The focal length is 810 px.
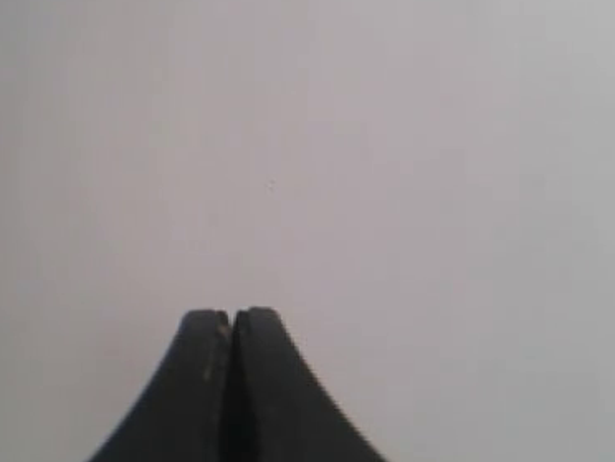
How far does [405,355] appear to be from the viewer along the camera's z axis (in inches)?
24.93

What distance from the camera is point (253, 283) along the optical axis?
0.64 meters

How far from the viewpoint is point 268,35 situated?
2.021 ft

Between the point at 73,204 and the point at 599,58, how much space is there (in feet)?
1.35

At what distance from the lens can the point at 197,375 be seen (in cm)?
9.7

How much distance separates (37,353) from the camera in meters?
0.67

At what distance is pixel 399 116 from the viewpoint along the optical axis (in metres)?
0.61

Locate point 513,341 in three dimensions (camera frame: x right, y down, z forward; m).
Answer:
(0.148, 0.079, 0.627)

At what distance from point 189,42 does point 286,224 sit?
0.16m

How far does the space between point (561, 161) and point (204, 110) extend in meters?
0.27

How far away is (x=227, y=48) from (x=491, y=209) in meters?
0.23

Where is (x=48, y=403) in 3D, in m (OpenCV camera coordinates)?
(-0.214, 0.142, 0.678)

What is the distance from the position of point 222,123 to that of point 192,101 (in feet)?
0.10

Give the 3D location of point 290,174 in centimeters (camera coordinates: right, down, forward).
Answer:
(-1.3, -4.3, 62.7)

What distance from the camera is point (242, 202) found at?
0.63m

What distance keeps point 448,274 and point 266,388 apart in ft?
1.78

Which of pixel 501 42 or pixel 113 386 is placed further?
pixel 113 386

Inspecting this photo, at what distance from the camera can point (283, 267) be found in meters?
0.64

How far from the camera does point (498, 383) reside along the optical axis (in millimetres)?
631
